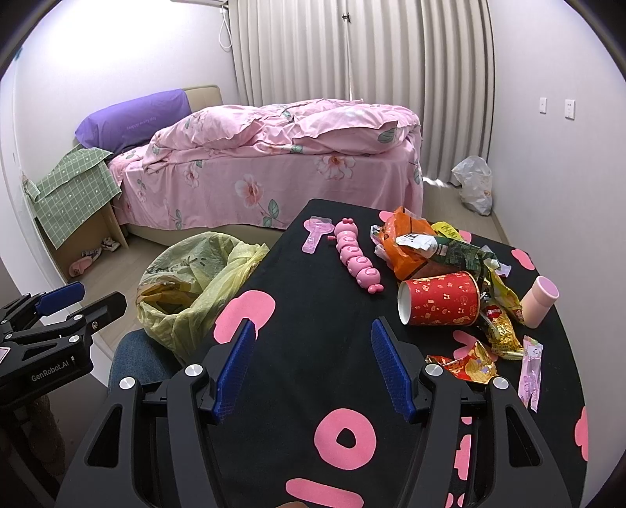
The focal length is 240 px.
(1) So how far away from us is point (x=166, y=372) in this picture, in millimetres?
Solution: Approximately 286 millimetres.
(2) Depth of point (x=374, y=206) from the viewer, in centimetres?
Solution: 60.9 centimetres.
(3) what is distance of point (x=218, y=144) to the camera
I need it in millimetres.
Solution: I'd estimate 693 millimetres.
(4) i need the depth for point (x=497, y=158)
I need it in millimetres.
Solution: Looks like 1400 millimetres.
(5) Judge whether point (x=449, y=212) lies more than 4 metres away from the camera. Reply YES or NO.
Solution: NO
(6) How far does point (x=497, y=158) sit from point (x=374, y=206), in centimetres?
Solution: ~169.9 centimetres
